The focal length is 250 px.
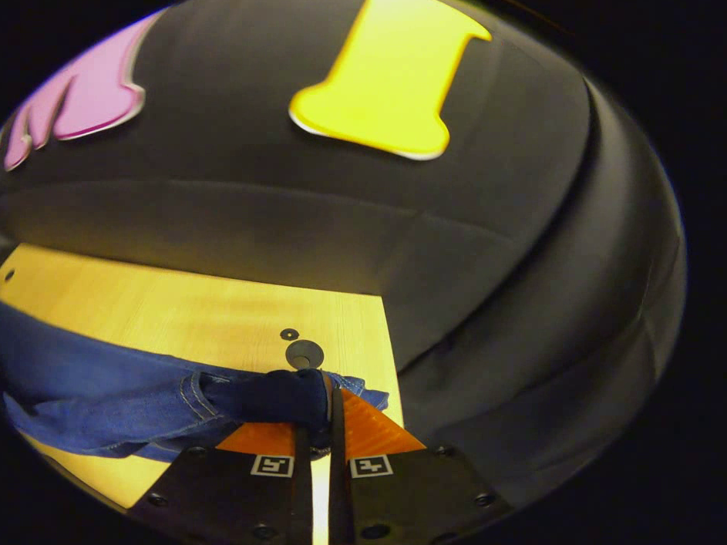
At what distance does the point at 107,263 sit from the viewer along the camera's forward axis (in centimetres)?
28.6

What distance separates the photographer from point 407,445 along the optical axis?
0.219ft

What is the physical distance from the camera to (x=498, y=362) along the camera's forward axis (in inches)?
17.23

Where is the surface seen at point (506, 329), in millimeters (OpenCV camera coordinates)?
(299, 126, 435)

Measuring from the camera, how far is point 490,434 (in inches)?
16.02

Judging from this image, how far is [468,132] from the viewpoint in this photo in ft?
0.704

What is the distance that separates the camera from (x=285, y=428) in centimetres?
7.7

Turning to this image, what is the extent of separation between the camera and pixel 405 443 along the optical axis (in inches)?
2.70

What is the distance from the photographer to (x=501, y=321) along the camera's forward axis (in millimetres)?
444

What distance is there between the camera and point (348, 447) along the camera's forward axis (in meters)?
0.066
